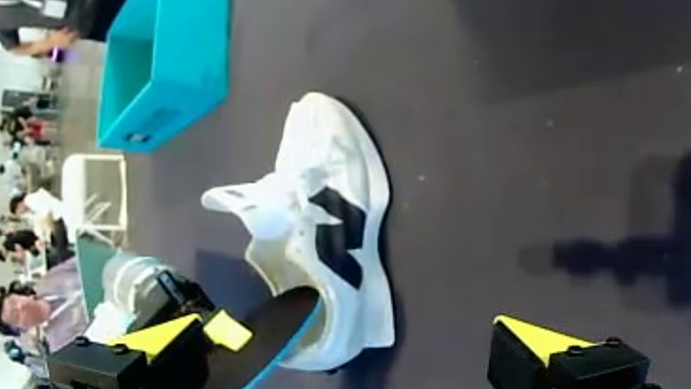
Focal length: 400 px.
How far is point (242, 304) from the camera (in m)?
0.576
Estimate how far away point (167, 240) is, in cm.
78.0
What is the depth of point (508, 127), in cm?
32.5
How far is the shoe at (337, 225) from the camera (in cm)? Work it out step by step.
Actual size: about 15.1 cm
Endpoints: (253, 267), (390, 199)
Size in pixels = sqrt((390 - 253)^2 + (267 - 199)^2) = 153 px
Distance from the camera = focal length * actual size / size in pixels = 400 * 15.1 / 153 = 39.5 cm
